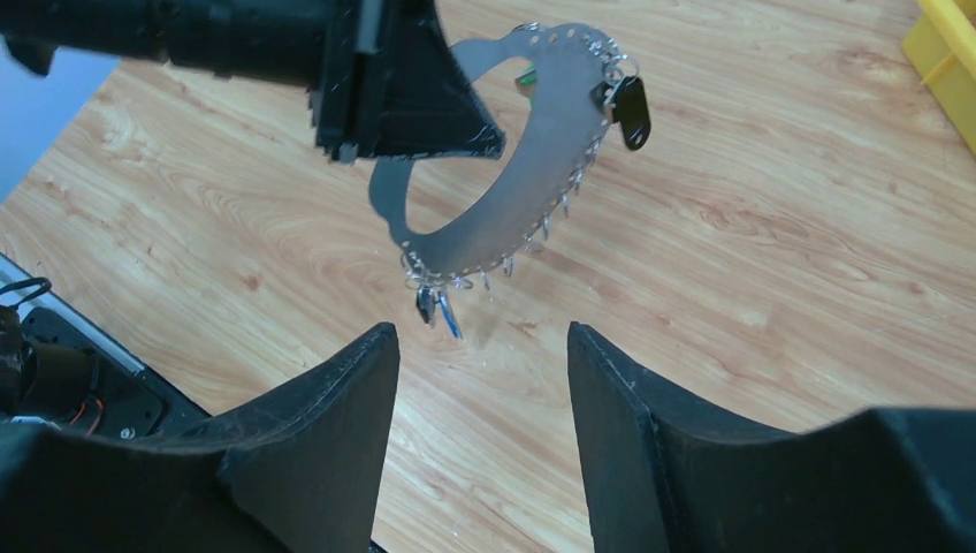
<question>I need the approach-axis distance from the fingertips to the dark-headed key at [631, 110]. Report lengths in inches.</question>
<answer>6.3 inches</answer>
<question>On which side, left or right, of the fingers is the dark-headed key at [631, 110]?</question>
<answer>right</answer>
